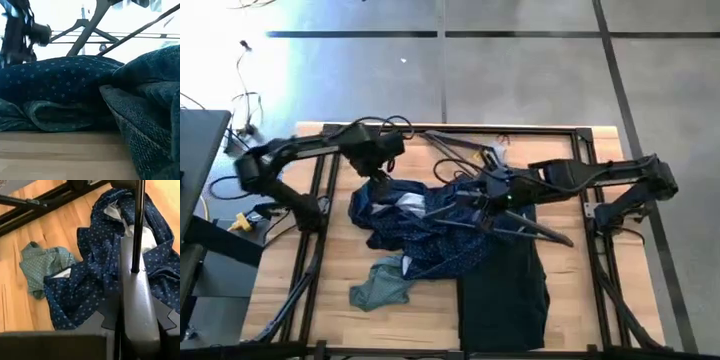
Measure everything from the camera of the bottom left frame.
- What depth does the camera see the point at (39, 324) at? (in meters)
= 0.421
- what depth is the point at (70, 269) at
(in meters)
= 0.393
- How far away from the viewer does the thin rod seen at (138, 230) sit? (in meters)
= 0.080
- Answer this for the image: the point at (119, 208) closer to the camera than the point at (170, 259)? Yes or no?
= no
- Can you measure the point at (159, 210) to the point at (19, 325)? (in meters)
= 0.483
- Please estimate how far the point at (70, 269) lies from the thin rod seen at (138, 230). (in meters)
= 0.321
